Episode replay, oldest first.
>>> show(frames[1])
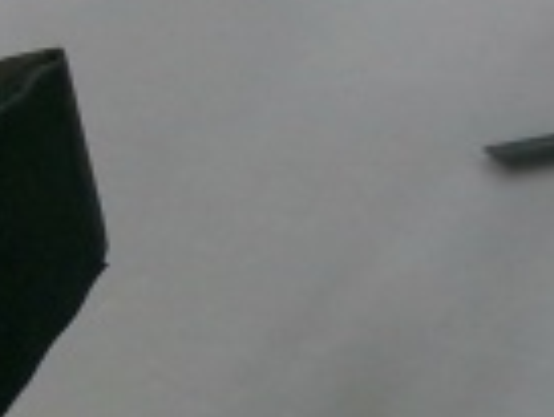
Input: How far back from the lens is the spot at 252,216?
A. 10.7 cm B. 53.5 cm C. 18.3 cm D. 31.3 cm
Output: C. 18.3 cm
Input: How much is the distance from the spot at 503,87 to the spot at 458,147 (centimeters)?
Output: 1.7 cm.
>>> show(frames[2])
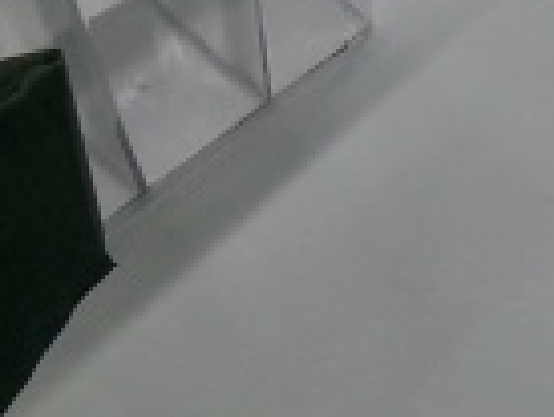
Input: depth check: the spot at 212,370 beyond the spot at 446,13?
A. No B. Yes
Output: A. No
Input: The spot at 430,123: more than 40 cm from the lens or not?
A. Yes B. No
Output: B. No
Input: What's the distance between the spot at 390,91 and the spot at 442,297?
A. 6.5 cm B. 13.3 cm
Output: A. 6.5 cm
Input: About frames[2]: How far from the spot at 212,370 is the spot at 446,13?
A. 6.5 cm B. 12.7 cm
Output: B. 12.7 cm
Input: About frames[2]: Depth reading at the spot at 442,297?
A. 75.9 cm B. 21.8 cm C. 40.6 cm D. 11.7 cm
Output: B. 21.8 cm
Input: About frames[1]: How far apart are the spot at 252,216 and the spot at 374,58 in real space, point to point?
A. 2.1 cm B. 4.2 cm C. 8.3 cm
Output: B. 4.2 cm
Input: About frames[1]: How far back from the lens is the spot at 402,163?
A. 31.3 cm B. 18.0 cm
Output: B. 18.0 cm
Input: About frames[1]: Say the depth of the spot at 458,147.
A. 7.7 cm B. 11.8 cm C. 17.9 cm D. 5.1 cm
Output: C. 17.9 cm
